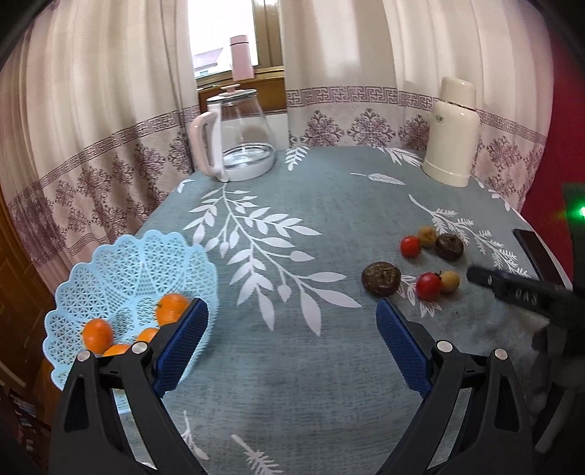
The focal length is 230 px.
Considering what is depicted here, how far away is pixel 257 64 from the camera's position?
1.977 feet

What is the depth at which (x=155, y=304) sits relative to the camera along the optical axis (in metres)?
0.217

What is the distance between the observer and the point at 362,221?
0.313 meters

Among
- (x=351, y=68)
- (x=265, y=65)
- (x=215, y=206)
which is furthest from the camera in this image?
(x=265, y=65)

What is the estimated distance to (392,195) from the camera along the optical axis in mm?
359

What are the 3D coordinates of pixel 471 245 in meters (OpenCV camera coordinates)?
(0.263, 0.009, 0.249)

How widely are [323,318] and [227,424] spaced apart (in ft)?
0.430

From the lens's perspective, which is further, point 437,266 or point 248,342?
point 437,266

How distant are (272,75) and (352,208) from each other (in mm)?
539

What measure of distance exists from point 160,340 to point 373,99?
0.688 metres

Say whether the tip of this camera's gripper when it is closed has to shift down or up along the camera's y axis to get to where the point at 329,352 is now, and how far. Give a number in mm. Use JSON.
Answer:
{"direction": "down", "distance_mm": 62}

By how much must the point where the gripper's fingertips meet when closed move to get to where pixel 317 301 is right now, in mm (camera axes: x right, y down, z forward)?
(28, 27, 89)

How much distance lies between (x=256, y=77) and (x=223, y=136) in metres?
0.343

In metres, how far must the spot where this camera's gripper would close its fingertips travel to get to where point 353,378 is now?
0.095

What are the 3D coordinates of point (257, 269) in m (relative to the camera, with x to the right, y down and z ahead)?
(-0.039, 0.035, 0.260)

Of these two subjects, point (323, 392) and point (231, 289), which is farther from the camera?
point (231, 289)

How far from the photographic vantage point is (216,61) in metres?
0.598

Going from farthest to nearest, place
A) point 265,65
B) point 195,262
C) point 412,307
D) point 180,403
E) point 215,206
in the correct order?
point 265,65, point 215,206, point 195,262, point 412,307, point 180,403

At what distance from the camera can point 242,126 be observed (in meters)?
0.426

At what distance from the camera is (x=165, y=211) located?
0.371m

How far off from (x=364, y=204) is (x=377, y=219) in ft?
0.136

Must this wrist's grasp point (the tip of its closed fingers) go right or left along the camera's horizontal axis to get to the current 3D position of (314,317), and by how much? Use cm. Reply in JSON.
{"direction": "right", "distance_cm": 2.3}

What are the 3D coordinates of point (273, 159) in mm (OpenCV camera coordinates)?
(-38, -185, 499)

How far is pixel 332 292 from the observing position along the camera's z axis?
226 millimetres

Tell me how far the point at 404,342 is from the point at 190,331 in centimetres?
9.2

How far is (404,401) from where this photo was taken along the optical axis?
0.126 m

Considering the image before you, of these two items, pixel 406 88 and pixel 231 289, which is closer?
pixel 231 289
